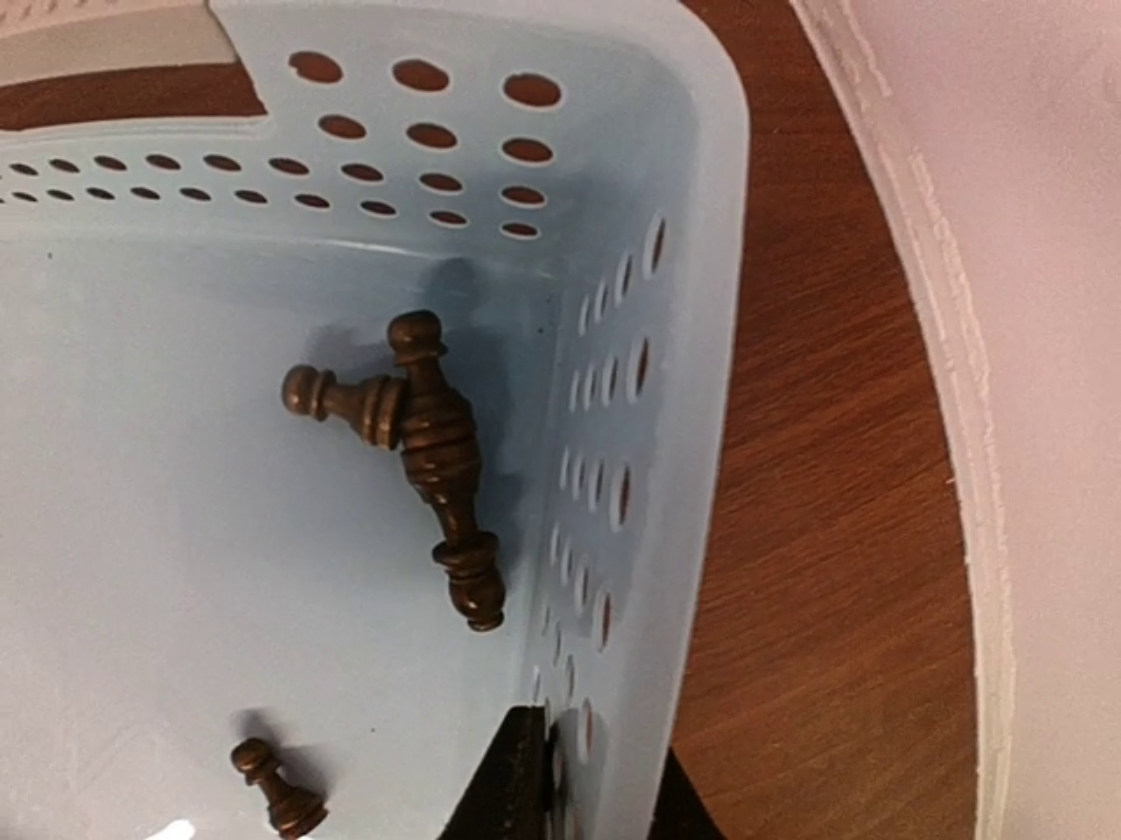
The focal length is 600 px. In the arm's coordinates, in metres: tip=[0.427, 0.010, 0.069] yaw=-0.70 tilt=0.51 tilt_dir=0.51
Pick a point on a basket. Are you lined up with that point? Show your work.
Basket: pixel (512, 167)
Spot straight below the gripper: (542, 655)
Gap right in the image ≈ -0.010 m
Gap up in the image ≈ 0.097 m
Image right, in the arm's axes = (cos(yaw), sin(yaw)) = (cos(-0.70), sin(-0.70)) = (0.765, -0.644)
Image up, in the arm's axes = (-sin(yaw), cos(yaw)) = (0.644, 0.765)
Move = gap right × image right + gap up × image up = -0.010 × (0.765, -0.644) + 0.097 × (0.644, 0.765) = (0.055, 0.081) m
New position = tip + move = (0.427, 0.010) + (0.055, 0.081) = (0.482, 0.091) m
Length of the move = √(0.055² + 0.081²) = 0.098 m
Lined up (within 0.02 m)? 0.098 ≥ 0.02, so no
